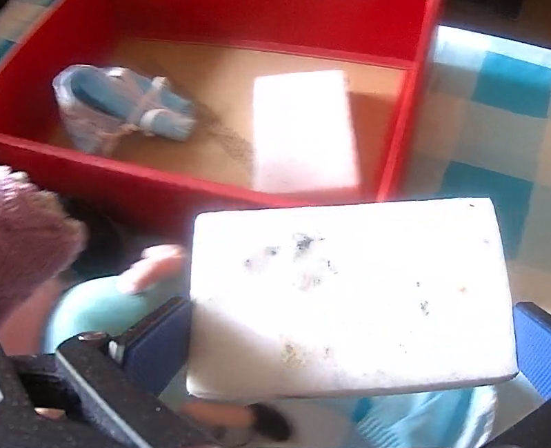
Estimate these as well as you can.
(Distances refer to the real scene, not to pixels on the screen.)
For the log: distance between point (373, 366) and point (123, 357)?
0.062 m.
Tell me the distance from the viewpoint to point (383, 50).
0.352 m.
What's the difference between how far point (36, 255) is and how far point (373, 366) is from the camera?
0.041 m.
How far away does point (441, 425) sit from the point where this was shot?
0.224 m.
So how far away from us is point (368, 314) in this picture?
0.130 m.
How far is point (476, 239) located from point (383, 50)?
0.256 m.
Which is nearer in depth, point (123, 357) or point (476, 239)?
Point (123, 357).
